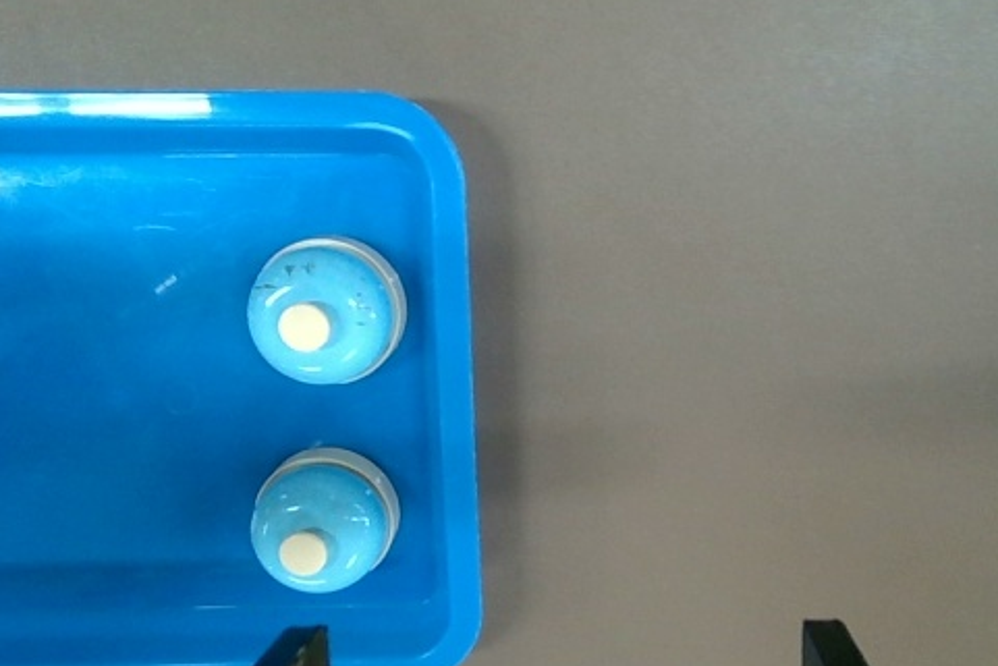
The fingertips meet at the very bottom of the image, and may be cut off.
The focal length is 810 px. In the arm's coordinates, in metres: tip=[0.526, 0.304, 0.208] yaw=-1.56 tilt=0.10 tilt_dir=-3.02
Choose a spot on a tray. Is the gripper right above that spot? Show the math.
Tray: at (119, 218)
Where the gripper would land: (585, 376)
Gap right in the picture: about -0.200 m
Gap up in the picture: about 0.076 m
Picture right, in the arm's axes = (cos(yaw), sin(yaw)) = (cos(-1.56), sin(-1.56)) = (0.011, -1.000)
Picture up, in the arm's axes = (-sin(yaw), cos(yaw)) = (1.000, 0.011)
Move = gap right * picture right + gap up * picture up = -0.200 * (0.011, -1.000) + 0.076 * (1.000, 0.011) = (0.074, 0.201) m
Target = tip + move = (0.526, 0.304) + (0.074, 0.201) = (0.600, 0.505) m
Length of the move = sqrt(0.074^2 + 0.201^2) = 0.214 m
Lined up (within 0.02 m)? 0.214 >= 0.02, so no
